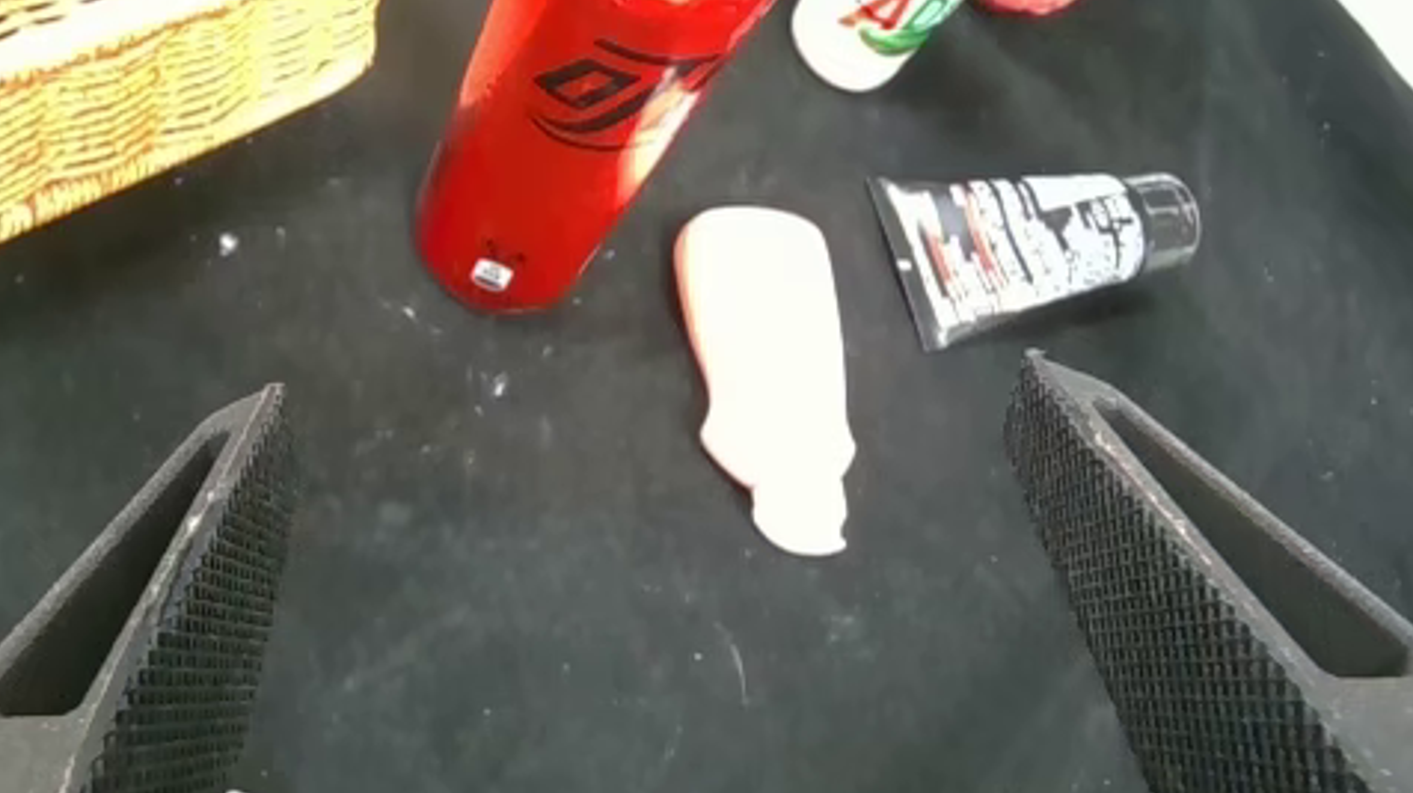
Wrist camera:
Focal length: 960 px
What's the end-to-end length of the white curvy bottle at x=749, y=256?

~0.116m

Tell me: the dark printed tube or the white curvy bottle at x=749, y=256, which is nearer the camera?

the white curvy bottle

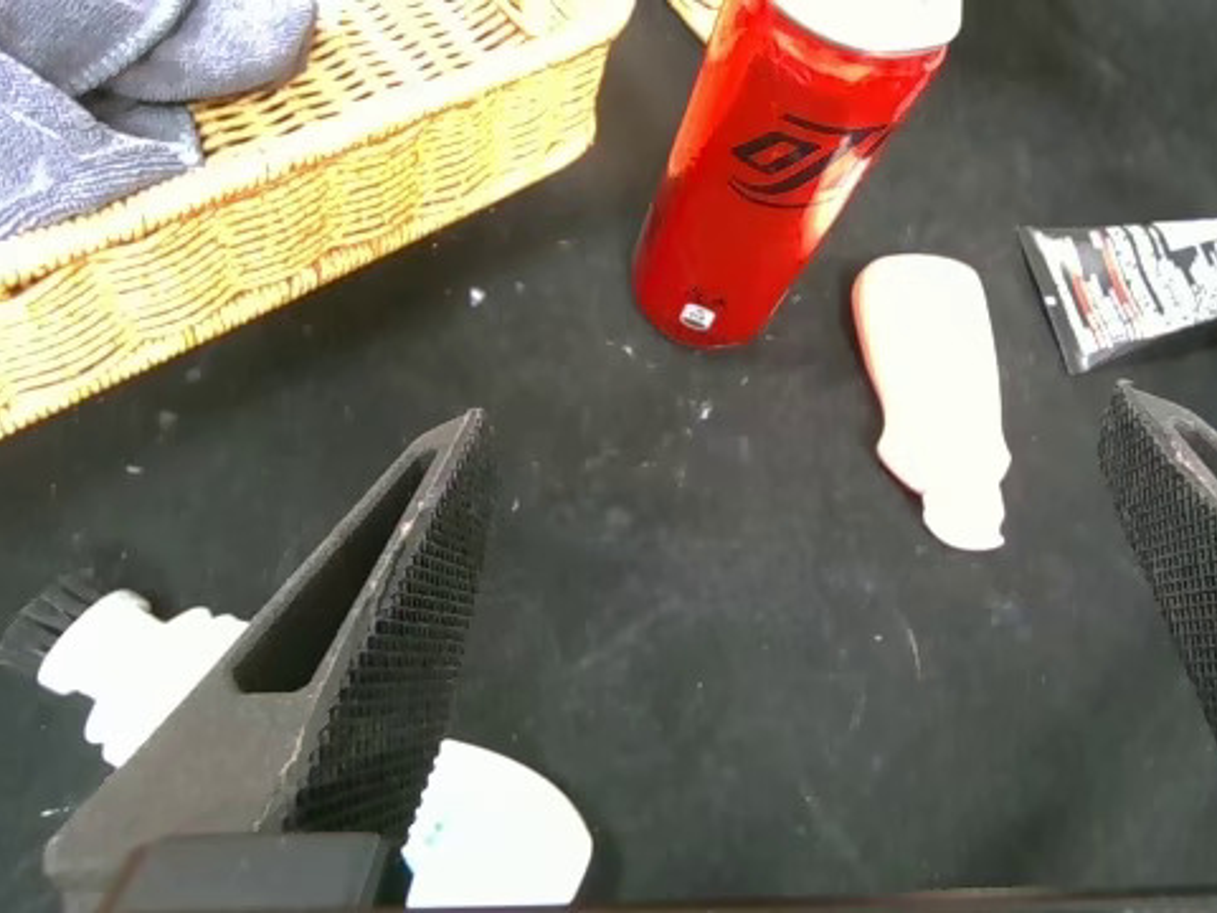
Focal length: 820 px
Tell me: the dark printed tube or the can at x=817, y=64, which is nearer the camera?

the can

